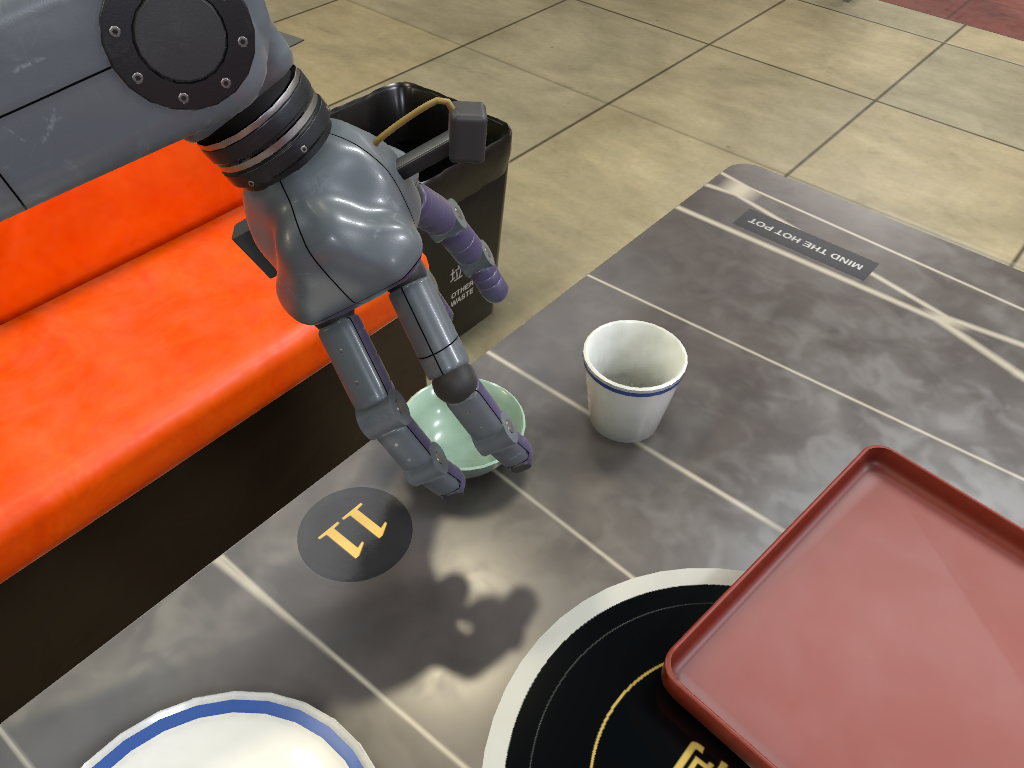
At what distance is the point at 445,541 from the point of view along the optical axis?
52.6cm

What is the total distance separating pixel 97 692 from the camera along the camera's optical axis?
17.76 inches

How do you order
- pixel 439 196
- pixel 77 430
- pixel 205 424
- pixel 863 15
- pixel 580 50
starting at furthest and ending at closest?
pixel 863 15 → pixel 580 50 → pixel 205 424 → pixel 77 430 → pixel 439 196

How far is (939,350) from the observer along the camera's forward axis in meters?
0.668

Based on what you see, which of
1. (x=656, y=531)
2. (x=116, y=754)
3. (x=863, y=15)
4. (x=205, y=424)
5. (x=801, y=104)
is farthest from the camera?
(x=863, y=15)

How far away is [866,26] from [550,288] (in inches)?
77.67

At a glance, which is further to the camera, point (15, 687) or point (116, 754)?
point (15, 687)

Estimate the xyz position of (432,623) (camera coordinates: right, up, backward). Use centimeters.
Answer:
(-4.6, -13.9, -48.6)

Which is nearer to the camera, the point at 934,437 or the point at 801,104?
the point at 934,437

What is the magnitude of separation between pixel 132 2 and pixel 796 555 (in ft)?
1.492

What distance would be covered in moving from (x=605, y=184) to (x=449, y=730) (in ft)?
6.388

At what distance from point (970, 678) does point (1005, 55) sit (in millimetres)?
3116

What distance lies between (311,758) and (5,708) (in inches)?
33.51

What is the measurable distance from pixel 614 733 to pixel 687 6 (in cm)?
317.9

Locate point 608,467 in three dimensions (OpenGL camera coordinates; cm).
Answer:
(6.6, -5.7, -57.3)

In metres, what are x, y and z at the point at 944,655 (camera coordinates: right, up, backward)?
(0.247, -0.155, -0.478)

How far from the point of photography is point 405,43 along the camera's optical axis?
9.261 feet

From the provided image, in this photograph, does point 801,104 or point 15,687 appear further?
point 801,104

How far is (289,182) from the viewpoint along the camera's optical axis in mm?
389

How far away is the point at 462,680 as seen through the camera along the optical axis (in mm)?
462

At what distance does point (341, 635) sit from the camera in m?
0.479

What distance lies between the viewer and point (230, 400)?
1.053 metres

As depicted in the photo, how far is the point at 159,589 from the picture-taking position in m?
1.167
